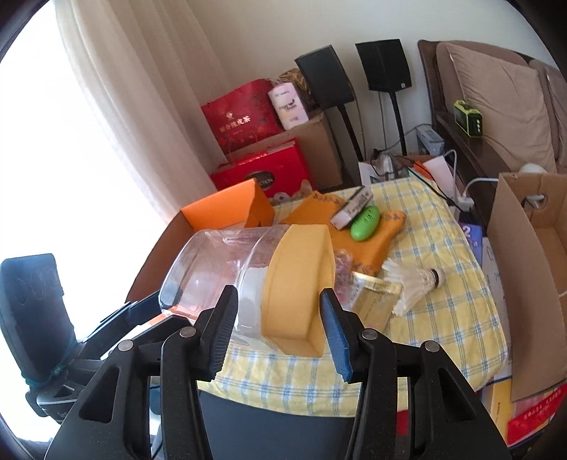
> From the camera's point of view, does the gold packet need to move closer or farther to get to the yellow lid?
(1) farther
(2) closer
(2)
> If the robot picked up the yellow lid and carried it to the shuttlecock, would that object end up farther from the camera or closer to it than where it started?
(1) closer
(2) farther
(2)
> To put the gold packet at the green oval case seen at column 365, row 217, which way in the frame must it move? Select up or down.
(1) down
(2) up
(2)
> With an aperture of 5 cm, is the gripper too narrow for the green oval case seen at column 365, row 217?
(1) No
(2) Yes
(1)
